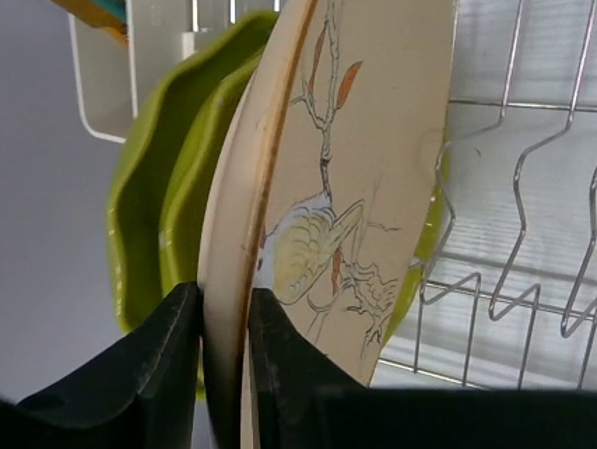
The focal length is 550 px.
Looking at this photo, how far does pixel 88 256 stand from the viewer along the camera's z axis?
14.15 inches

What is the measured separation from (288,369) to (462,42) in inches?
10.61

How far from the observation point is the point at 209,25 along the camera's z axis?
259 millimetres

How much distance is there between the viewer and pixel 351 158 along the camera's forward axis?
19.7cm

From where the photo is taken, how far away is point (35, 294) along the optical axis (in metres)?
0.323

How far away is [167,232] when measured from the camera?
18.8cm

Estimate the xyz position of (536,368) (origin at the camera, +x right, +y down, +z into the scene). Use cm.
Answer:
(14.4, 8.8, 34.4)

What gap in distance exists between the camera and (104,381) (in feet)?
0.260

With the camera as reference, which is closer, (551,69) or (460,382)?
(551,69)

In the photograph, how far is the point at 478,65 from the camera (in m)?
0.310

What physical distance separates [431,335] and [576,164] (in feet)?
0.446

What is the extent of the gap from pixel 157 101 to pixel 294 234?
2.97 inches

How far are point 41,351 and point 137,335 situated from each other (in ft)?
0.897

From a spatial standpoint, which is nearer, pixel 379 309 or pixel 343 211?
pixel 343 211

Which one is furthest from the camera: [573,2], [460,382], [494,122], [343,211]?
[460,382]

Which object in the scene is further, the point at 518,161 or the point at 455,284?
the point at 455,284

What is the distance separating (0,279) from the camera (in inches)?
11.80

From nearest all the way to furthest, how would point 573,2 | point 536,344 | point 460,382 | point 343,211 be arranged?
point 343,211
point 573,2
point 536,344
point 460,382

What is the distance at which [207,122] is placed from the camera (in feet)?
0.625

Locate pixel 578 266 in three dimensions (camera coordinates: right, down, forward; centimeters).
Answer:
(15.5, 2.4, 31.9)

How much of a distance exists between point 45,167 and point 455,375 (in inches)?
11.54

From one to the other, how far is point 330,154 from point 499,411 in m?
0.152

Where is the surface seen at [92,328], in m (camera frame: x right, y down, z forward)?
(-0.145, 0.073, 0.373)
